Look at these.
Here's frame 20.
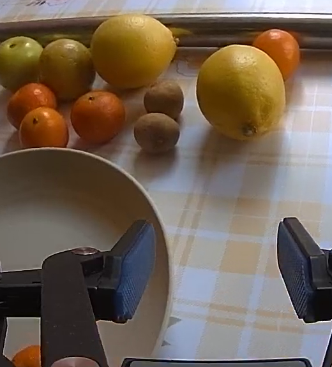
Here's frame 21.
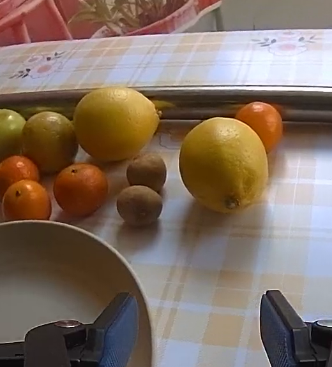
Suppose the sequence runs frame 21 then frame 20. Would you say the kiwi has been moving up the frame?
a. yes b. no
a
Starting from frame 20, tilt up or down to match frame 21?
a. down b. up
b
